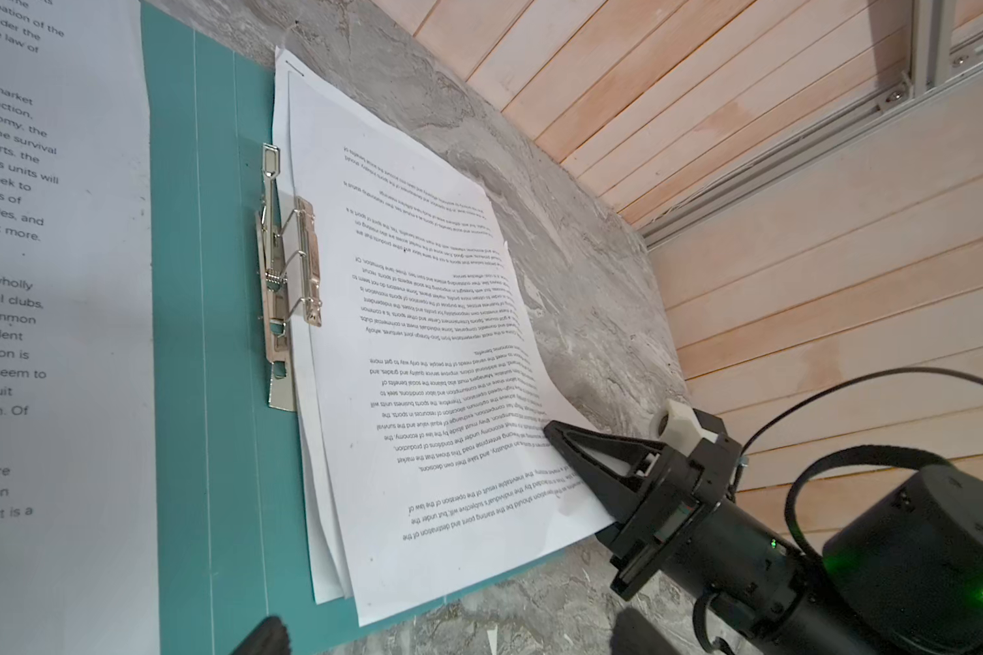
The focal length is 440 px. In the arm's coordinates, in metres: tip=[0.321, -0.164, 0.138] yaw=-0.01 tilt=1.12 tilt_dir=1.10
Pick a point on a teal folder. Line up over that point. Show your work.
Teal folder: at (234, 562)
Where the gripper would land: (234, 633)
Error right in the picture ≈ -0.005 m
Error up in the picture ≈ 0.025 m
Picture right, in the arm's axes = (cos(yaw), sin(yaw)) = (cos(-0.01), sin(-0.01)) = (1.000, -0.010)
Picture up, in the arm's axes = (-sin(yaw), cos(yaw)) = (0.010, 1.000)
Move = error right × picture right + error up × picture up = -0.005 × (1.000, -0.010) + 0.025 × (0.010, 1.000) = (-0.005, 0.025) m
Target = tip + move = (0.321, -0.164) + (-0.005, 0.025) = (0.316, -0.139) m
Distance to move = √((-0.005)² + 0.025²) = 0.025 m
Already lined up (within 0.02 m)? 0.025 ≥ 0.02, so no
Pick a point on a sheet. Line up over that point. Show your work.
Sheet: at (460, 496)
Where the gripper would land: (234, 633)
Error right in the picture ≈ 0.120 m
Error up in the picture ≈ 0.068 m
Picture right, in the arm's axes = (cos(yaw), sin(yaw)) = (cos(-0.01), sin(-0.01)) = (1.000, -0.010)
Picture up, in the arm's axes = (-sin(yaw), cos(yaw)) = (0.010, 1.000)
Move = error right × picture right + error up × picture up = 0.120 × (1.000, -0.010) + 0.068 × (0.010, 1.000) = (0.121, 0.067) m
Target = tip + move = (0.321, -0.164) + (0.121, 0.067) = (0.442, -0.097) m
Distance to move = √(0.121² + 0.067²) = 0.138 m
Already lined up (within 0.02 m)? 0.138 ≥ 0.02, so no
